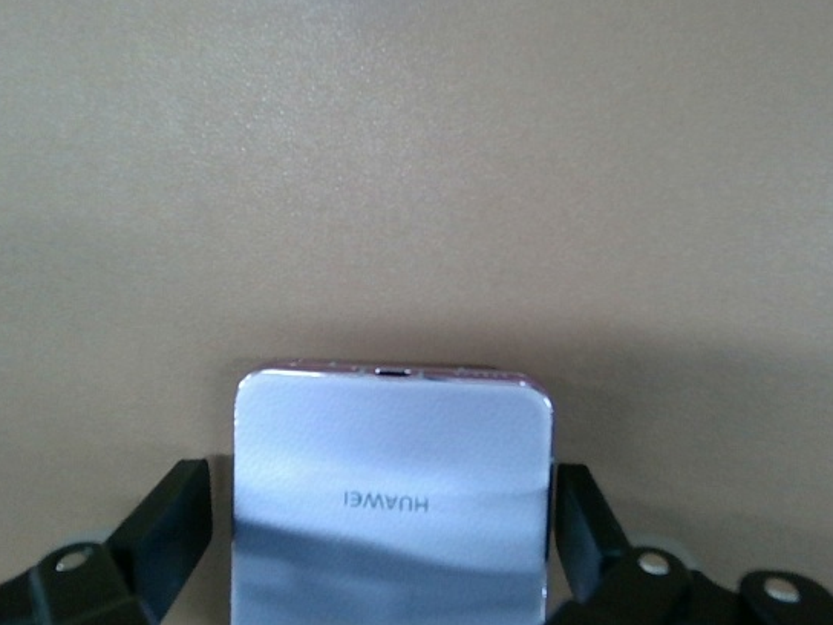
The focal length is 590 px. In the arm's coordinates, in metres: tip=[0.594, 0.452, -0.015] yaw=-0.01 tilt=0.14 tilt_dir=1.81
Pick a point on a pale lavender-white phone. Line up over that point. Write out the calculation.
Pale lavender-white phone: at (395, 492)
Where the gripper would land: (388, 478)
Gap right in the picture ≈ 0.005 m
Gap up in the picture ≈ 0.009 m (measured parallel to the ground, though from here the point appears below the landing spot)
Picture right, in the arm's axes = (cos(yaw), sin(yaw)) = (cos(-0.01), sin(-0.01)) = (1.000, -0.010)
Picture up, in the arm's axes = (-sin(yaw), cos(yaw)) = (0.010, 1.000)
Move = gap right × picture right + gap up × picture up = 0.005 × (1.000, -0.010) + 0.009 × (0.010, 1.000) = (0.005, 0.009) m
New position = tip + move = (0.594, 0.452) + (0.005, 0.009) = (0.599, 0.461) m
Distance to move = √(0.005² + 0.009²) = 0.010 m
Lined up before the move (within 0.02 m)? 0.010 < 0.02, so yes
